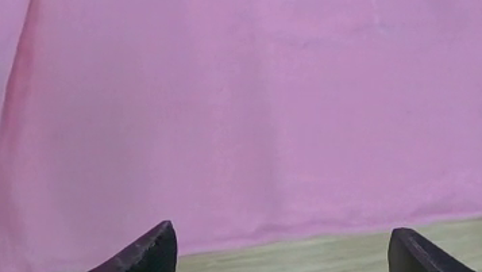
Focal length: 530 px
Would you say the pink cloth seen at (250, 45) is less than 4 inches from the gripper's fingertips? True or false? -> False
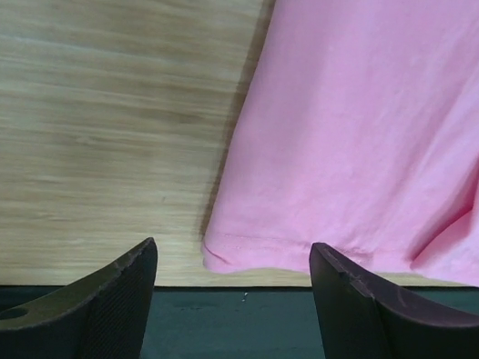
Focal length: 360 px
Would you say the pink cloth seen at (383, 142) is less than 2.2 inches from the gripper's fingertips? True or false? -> False
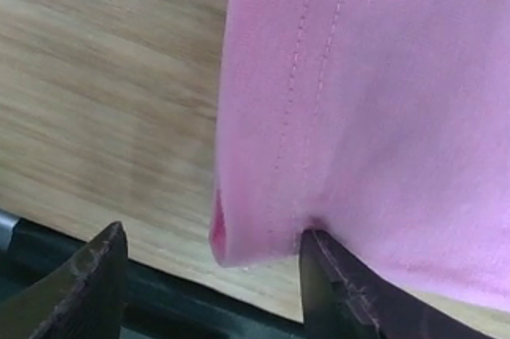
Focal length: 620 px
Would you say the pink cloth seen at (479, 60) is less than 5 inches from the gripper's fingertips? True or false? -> True
